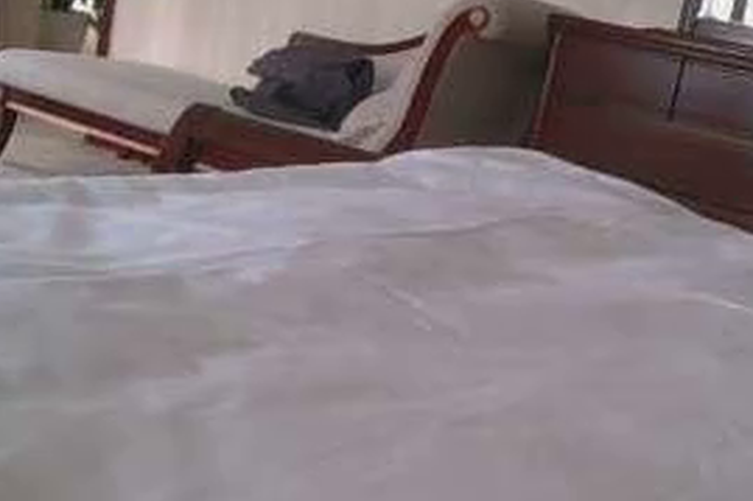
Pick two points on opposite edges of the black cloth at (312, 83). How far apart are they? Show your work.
Actual span ~ 38.5 cm
Edge pixels: (251, 72), (366, 94)
Span in pixels = sqrt((366 - 251)**2 + (94 - 72)**2) = 117 px
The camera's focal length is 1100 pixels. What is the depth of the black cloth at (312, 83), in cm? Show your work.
Distance from the camera = focal length * actual span / span in pixels = 1100 * 38.5 / 117 = 362.0 cm
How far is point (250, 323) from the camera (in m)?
0.575
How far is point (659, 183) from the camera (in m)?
2.948
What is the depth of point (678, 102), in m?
2.903
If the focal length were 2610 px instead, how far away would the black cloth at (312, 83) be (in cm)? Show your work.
Distance from the camera = focal length * actual span / span in pixels = 2610 * 38.5 / 117 = 858.8 cm
